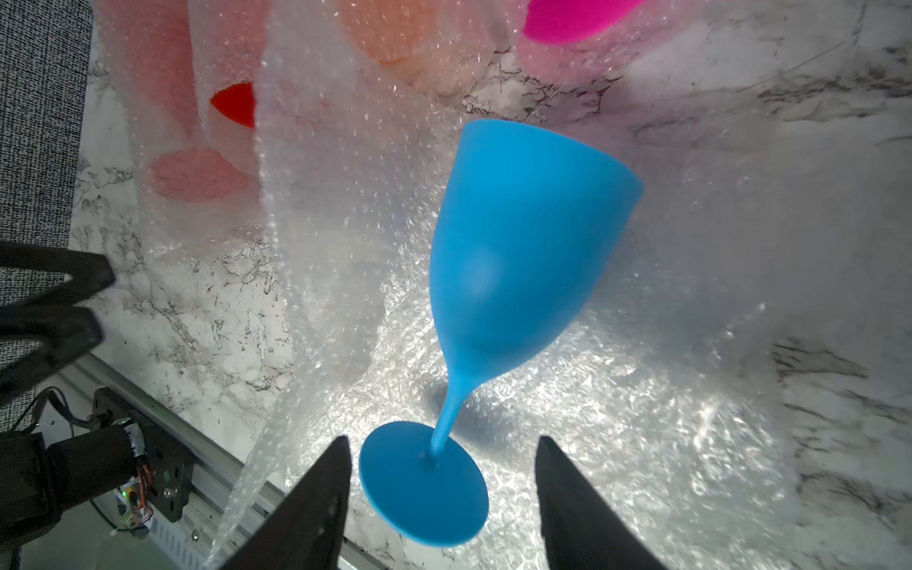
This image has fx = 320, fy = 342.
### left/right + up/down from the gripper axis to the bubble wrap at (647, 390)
0.110 m right, 0.042 m down.

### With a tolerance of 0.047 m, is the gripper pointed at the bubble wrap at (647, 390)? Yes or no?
No.

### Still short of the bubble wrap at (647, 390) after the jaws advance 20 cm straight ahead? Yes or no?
No.

